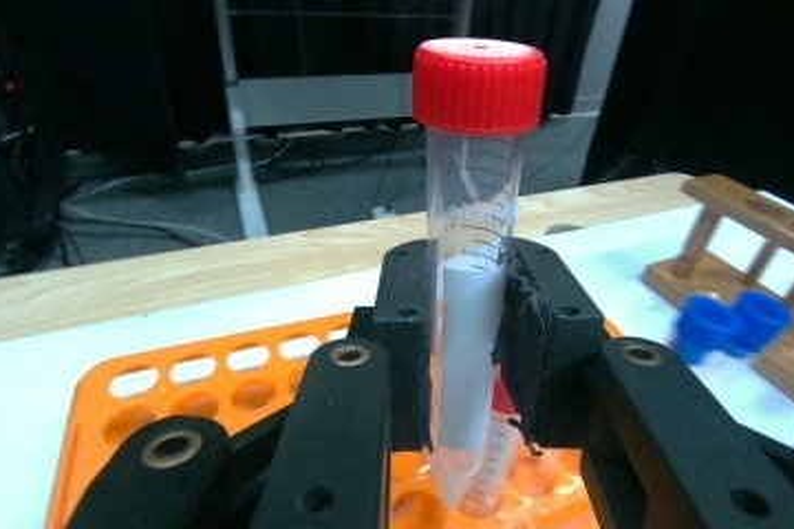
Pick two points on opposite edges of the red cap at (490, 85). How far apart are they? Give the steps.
True span ≈ 2.0 cm
Opposite edges: (413, 85), (543, 85)
Apparent span = 543 - 413 = 130 px
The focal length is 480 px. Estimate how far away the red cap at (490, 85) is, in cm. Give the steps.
Distance = focal length * true span / apparent span = 480 * 2.0 / 130 = 7.4 cm
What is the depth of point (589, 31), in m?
2.35
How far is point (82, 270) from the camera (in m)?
0.35
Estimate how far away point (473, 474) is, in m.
0.11
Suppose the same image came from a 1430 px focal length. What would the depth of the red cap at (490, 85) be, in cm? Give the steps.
Distance = focal length * true span / apparent span = 1430 * 2.0 / 130 = 22.0 cm
